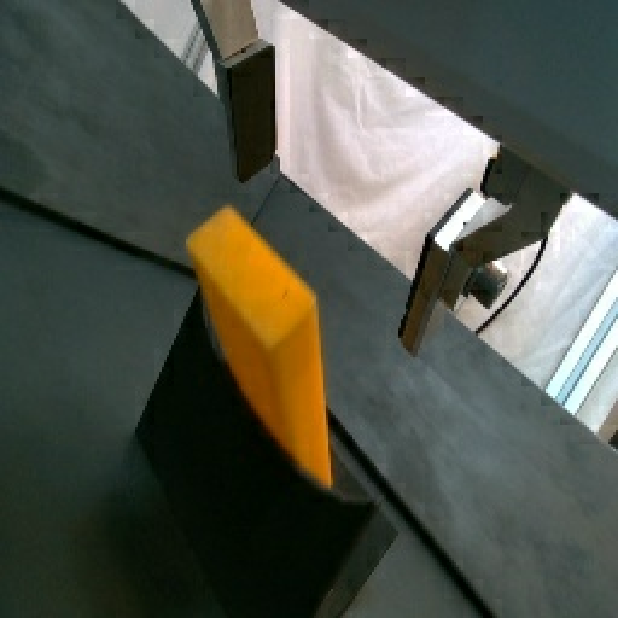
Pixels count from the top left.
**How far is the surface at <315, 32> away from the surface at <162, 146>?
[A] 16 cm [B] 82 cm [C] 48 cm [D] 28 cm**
C

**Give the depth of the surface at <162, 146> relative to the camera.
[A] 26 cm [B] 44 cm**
B

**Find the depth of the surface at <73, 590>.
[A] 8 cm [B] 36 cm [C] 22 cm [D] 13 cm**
D

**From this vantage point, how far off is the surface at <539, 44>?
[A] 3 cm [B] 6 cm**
B

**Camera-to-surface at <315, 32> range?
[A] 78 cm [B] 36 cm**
A

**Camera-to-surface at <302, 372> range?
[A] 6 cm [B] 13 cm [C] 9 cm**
B

